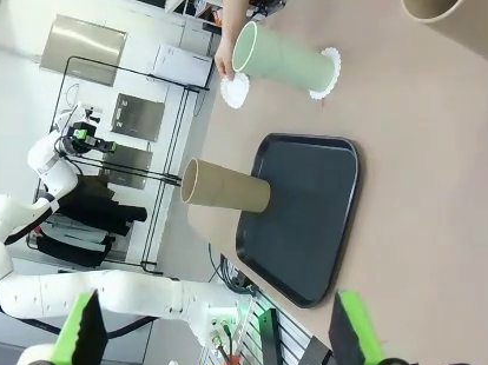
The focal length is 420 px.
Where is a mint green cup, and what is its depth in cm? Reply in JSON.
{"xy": [266, 54], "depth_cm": 64.1}
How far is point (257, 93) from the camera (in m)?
0.969
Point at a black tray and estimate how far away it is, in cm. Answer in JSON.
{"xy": [290, 243], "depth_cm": 70.0}
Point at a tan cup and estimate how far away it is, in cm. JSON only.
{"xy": [468, 10], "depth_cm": 25.1}
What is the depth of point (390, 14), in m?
0.551
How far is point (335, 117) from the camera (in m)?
0.655
